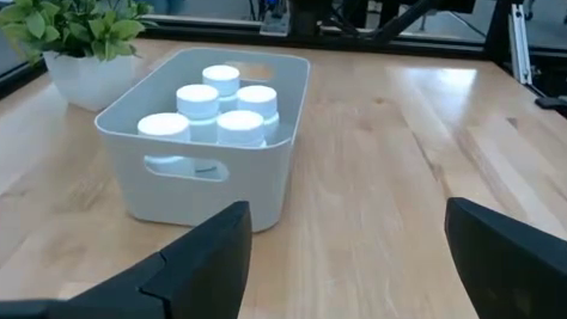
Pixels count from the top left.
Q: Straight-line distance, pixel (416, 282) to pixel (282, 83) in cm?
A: about 25.0 cm
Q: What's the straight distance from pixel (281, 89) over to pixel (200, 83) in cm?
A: about 9.1 cm
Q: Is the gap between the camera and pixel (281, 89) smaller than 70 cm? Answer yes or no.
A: yes
